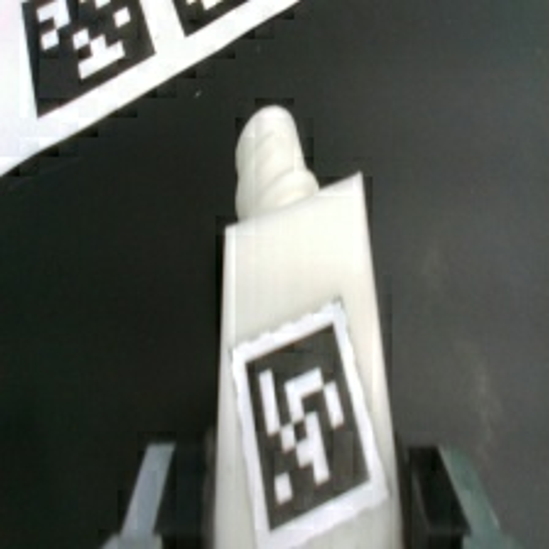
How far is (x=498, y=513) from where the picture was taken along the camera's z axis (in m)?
0.104

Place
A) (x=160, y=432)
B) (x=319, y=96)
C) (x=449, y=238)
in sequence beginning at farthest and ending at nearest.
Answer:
(x=319, y=96)
(x=449, y=238)
(x=160, y=432)

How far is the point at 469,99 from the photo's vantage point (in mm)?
155

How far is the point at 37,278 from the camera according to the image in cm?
12.8

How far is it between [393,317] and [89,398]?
0.093 m

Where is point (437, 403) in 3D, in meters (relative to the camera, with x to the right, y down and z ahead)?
(0.047, 0.022, 0.114)

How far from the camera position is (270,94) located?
0.157 meters

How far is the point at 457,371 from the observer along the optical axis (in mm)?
117

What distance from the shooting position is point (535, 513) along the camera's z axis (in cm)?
10.4

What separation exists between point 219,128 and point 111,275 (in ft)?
0.166

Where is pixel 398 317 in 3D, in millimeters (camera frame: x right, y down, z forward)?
(38, 8, 123)

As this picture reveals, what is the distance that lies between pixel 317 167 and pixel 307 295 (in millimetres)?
66

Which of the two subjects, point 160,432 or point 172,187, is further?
point 172,187

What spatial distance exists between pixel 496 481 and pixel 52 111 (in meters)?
0.170

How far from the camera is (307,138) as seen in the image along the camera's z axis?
14.9 cm

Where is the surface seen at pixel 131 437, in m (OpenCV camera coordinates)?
(-0.042, 0.027, 0.111)

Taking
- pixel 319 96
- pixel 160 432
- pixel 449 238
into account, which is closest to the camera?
pixel 160 432

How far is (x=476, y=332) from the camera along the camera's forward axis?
0.398 feet

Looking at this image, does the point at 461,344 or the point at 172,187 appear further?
the point at 172,187

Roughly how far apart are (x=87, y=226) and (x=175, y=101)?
0.044m

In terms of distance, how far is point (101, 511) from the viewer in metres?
0.104

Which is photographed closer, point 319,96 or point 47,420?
point 47,420

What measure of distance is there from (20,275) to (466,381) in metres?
0.143
